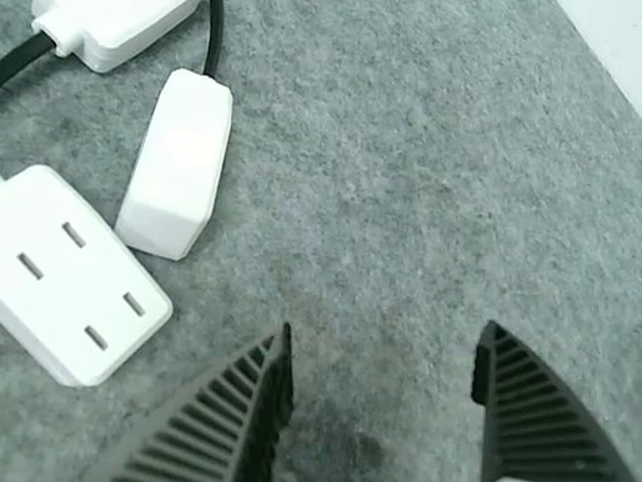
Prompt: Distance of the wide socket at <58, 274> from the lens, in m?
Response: I'd estimate 0.14 metres.

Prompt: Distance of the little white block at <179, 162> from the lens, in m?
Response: I'd estimate 0.15 metres.

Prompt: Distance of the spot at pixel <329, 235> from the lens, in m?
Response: I'd estimate 0.21 metres.

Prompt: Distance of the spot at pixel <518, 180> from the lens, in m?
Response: I'd estimate 0.30 metres.

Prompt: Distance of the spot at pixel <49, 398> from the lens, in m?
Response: I'd estimate 0.15 metres.

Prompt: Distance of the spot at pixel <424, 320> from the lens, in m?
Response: I'd estimate 0.23 metres.

